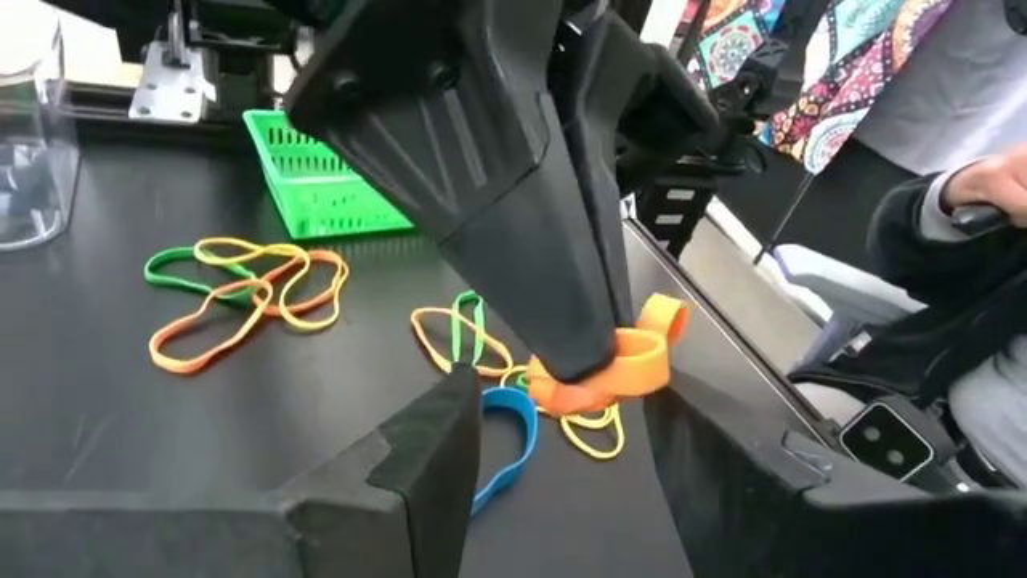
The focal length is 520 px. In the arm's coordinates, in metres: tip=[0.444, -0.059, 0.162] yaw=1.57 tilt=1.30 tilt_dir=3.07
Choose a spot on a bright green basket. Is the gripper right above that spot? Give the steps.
Bright green basket: pixel (329, 203)
Spot straight below the gripper: (566, 384)
Offset right in the picture: about -0.123 m
Offset up in the picture: about 0.266 m
Picture right, in the arm's axes = (cos(yaw), sin(yaw)) = (cos(1.57), sin(1.57)) = (0.001, 1.000)
Picture up, in the arm's axes = (-sin(yaw), cos(yaw)) = (-1.000, 0.001)
Move = offset right * picture right + offset up * picture up = -0.123 * (0.001, 1.000) + 0.266 * (-1.000, 0.001) = (-0.266, -0.123) m
New position = tip + move = (0.444, -0.059) + (-0.266, -0.123) = (0.178, -0.182) m
Distance to move = sqrt((-0.266)^2 + (-0.123)^2) = 0.293 m
Lined up (within 0.02 m)? 0.293 >= 0.02, so no
